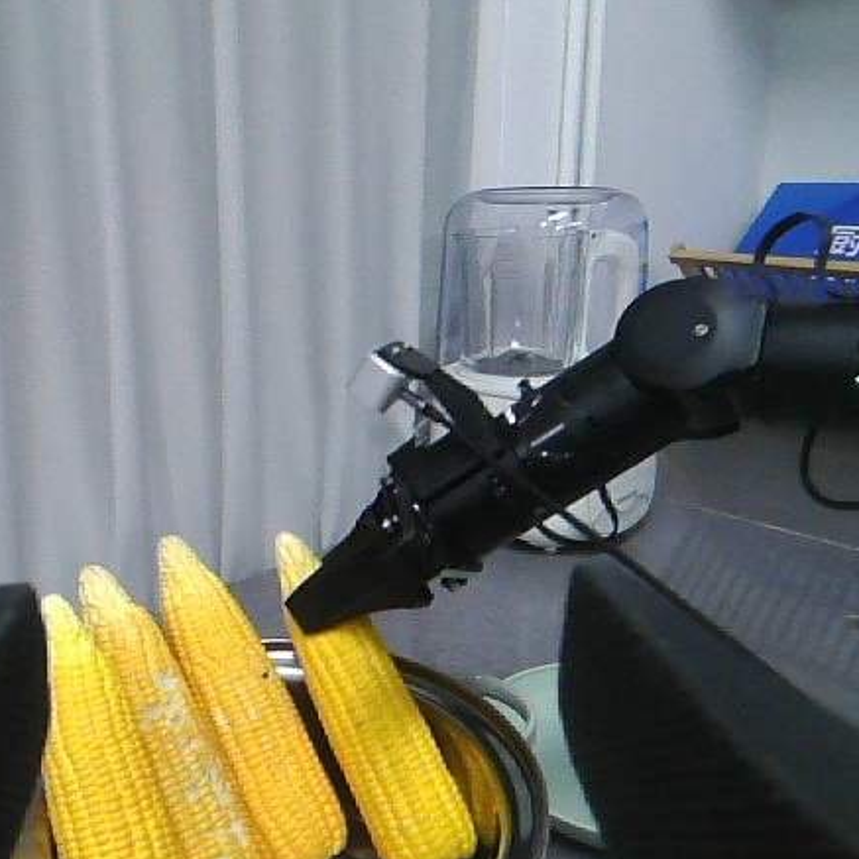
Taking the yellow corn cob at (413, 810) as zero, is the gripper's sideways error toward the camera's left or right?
left
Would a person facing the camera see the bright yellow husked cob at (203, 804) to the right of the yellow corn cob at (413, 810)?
yes
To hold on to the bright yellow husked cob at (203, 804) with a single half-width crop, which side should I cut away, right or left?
right
